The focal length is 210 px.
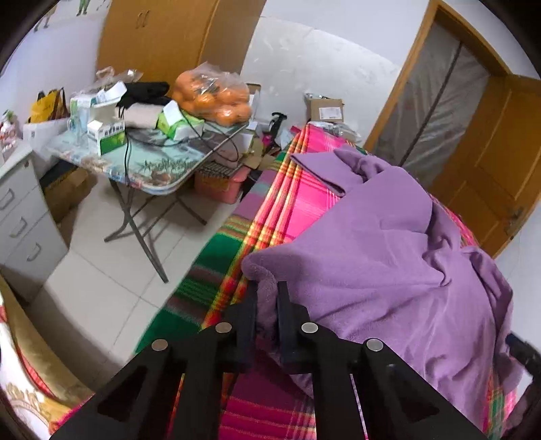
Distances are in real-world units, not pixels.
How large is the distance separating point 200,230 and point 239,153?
49.1 centimetres

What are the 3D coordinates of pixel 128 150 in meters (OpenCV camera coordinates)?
(-0.359, -0.209, 0.413)

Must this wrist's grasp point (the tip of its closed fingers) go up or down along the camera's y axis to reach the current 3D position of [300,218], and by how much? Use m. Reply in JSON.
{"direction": "up", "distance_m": 0.050}

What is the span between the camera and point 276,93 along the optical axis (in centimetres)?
115.6

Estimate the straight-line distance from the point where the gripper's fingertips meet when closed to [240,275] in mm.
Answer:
28

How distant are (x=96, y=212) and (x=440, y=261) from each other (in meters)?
1.388

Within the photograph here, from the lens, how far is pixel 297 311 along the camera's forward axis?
0.090 meters

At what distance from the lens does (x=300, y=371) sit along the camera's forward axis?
65 mm

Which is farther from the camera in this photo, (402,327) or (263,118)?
(263,118)

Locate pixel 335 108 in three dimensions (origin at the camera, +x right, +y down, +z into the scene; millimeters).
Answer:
(392, -732, 1029)

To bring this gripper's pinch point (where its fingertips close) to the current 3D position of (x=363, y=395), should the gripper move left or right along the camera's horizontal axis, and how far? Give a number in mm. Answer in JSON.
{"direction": "right", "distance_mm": 33}

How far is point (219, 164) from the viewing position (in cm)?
108.1

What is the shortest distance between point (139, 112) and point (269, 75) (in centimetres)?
97.8

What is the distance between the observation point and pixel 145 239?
903 mm

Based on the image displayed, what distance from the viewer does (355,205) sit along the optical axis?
244 mm

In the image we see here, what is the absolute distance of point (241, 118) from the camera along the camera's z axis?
2.183ft

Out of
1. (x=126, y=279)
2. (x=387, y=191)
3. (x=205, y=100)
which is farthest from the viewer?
(x=126, y=279)

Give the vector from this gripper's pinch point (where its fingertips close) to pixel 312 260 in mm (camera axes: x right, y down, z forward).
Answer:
(33, -14, 23)

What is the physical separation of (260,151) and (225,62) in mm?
604

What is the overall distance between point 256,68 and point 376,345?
4.921 feet

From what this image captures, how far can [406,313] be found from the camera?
5.71 inches

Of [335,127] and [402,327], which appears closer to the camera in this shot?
[402,327]

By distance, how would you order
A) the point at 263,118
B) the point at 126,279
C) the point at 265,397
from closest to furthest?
the point at 265,397, the point at 126,279, the point at 263,118

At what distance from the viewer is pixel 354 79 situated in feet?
3.132

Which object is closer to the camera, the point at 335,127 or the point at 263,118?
the point at 335,127

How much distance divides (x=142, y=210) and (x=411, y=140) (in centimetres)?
199.5

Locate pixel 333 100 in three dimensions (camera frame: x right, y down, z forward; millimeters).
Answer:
(388, -795, 1028)
